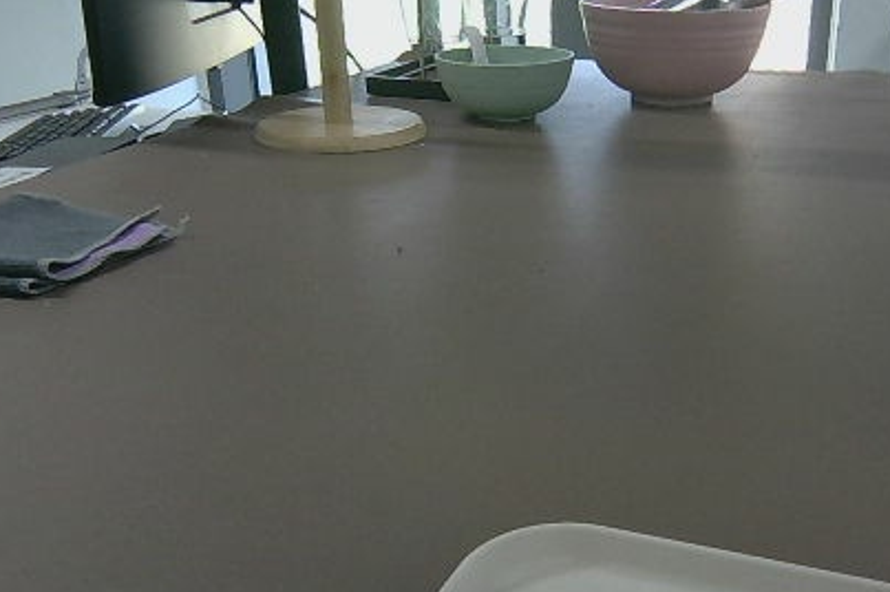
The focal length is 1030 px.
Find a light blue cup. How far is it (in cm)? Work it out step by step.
Location: (524, 82)
Endpoints: (442, 82), (566, 82)
Apparent size = 566 - 442 = 124 px
Real size ≈ 11.5 cm
Depth = focal length · real size / apparent size = 1030 · 11.5 / 124 = 95.5 cm
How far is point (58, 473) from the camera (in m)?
0.381
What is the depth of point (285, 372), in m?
0.462
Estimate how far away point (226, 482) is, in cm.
37.4
